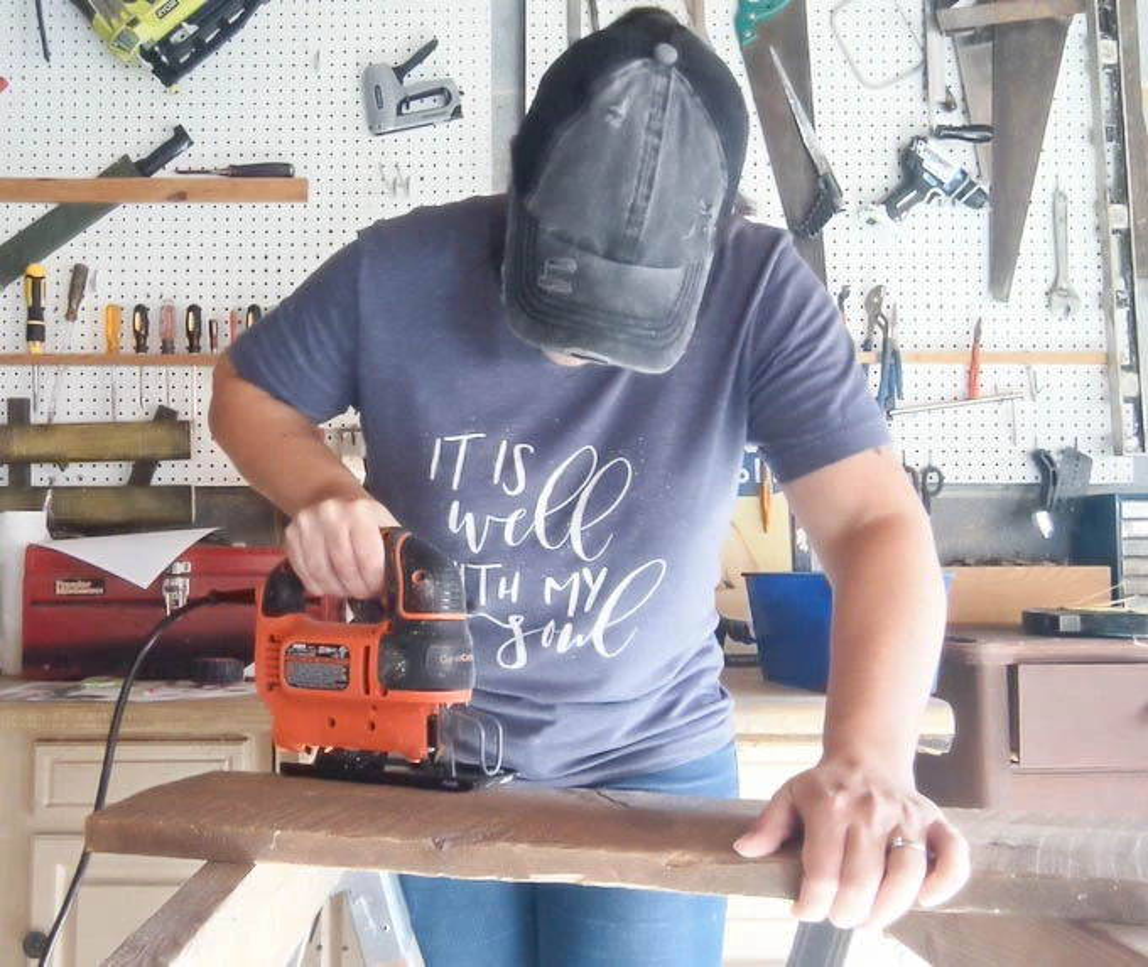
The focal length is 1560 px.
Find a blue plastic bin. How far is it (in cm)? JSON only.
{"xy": [794, 626], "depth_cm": 210.5}
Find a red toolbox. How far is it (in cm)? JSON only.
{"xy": [129, 613], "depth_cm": 212.7}
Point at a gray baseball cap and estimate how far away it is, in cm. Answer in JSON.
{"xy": [622, 194], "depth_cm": 130.6}
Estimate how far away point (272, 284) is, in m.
2.50
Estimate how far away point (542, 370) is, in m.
1.44
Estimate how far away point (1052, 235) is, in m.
2.56
